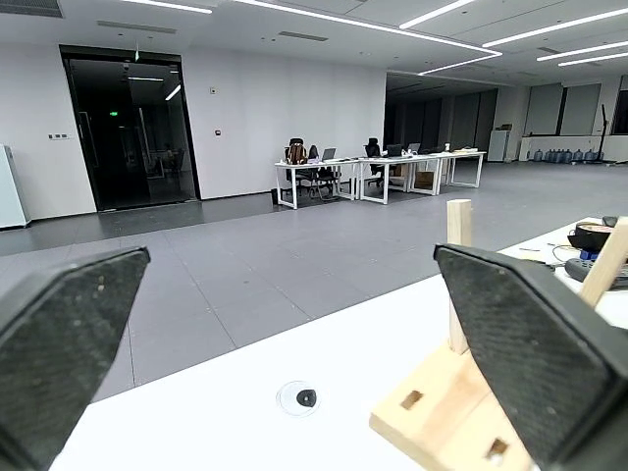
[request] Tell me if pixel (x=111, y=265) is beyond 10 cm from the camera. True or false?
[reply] false
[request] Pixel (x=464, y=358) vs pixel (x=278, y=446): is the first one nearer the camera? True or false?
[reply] false
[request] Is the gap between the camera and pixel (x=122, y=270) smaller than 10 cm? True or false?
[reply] true
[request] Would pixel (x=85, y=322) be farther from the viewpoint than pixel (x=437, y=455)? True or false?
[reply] false
